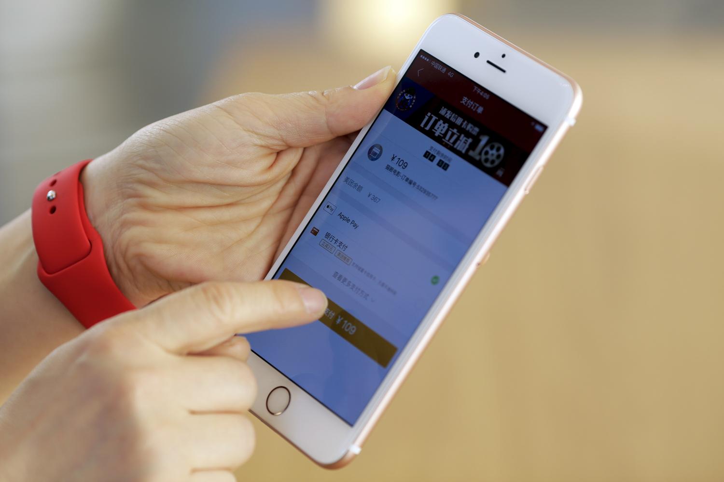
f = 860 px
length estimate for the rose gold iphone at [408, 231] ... 0.153 m
